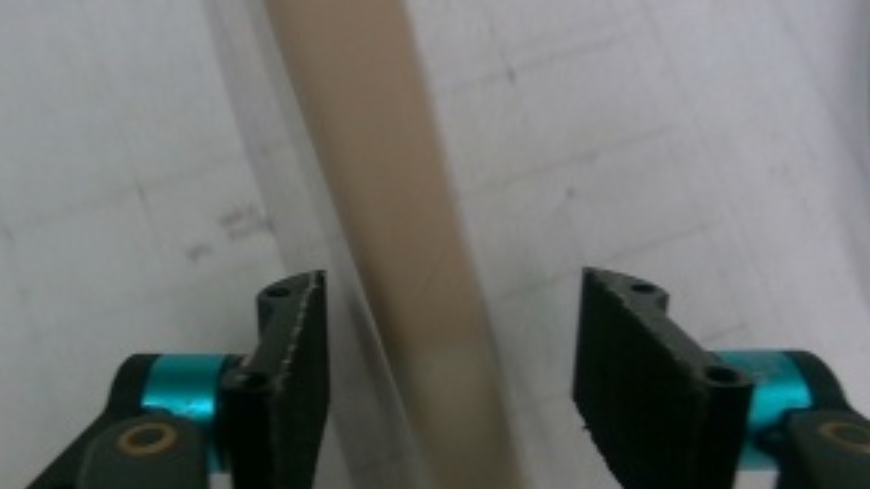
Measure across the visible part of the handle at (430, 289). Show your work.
Real span ≈ 1.9 cm
Endpoints: (372, 308), (475, 276)
Span in the image = sqrt((475 - 372)^2 + (308 - 276)^2) = 108 px
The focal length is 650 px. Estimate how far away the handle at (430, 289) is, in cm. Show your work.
Distance = focal length * real span / span in the image = 650 * 1.9 / 108 = 11.4 cm
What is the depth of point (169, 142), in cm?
11.5
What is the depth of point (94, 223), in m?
0.11
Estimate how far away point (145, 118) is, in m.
0.12
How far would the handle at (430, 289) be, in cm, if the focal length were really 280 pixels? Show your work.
Distance = focal length * real span / span in the image = 280 * 1.9 / 108 = 4.9 cm
